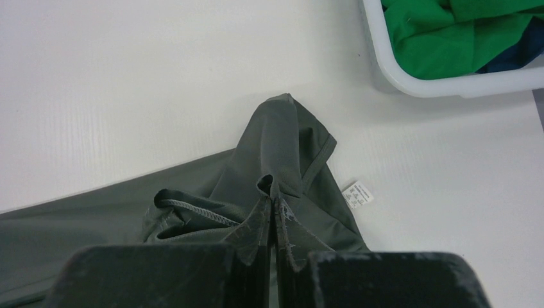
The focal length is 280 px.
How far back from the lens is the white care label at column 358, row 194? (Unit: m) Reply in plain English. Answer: The white care label at column 358, row 194 sits 0.307 metres from the camera.
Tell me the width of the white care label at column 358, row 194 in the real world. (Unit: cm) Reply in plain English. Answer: The white care label at column 358, row 194 is roughly 2.8 centimetres across.
